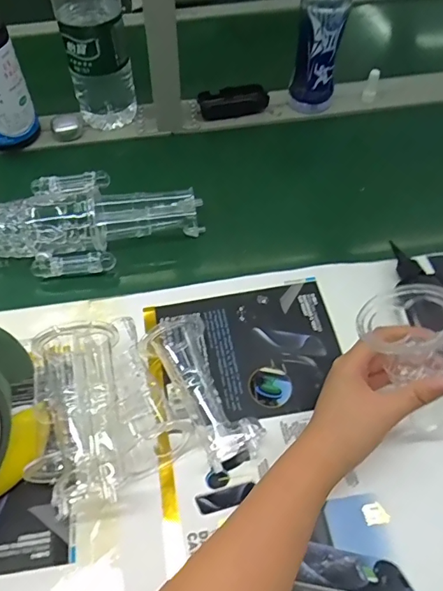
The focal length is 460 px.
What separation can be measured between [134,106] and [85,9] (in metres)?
0.171

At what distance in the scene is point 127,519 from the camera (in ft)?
1.291

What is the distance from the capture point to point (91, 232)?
0.532 m

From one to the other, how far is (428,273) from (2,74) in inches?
23.32

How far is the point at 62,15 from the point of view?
588 millimetres

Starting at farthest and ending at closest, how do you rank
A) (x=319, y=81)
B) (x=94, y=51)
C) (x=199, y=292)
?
1. (x=319, y=81)
2. (x=94, y=51)
3. (x=199, y=292)

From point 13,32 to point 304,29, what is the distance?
0.558 metres

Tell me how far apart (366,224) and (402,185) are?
0.206m

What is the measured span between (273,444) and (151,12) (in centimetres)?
54.2

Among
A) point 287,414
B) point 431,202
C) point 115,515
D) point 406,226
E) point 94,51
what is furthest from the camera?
point 406,226

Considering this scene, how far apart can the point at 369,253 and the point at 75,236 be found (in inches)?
42.57

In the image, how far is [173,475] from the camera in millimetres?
413

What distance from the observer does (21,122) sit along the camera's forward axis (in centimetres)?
64.8

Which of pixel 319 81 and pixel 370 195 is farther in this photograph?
pixel 370 195

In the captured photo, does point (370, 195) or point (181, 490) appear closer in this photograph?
point (181, 490)

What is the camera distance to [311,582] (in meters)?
0.370

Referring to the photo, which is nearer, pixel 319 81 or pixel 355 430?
pixel 355 430

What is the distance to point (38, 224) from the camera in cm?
53.8

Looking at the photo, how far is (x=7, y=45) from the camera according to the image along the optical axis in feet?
1.903

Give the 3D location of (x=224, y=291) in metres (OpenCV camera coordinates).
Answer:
(0.003, -0.005, 0.524)

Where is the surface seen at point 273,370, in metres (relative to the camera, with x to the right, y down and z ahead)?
(0.052, 0.075, 0.473)

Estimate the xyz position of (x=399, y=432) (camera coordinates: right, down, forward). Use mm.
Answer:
(160, 122, 432)

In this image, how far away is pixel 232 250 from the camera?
56.07 inches
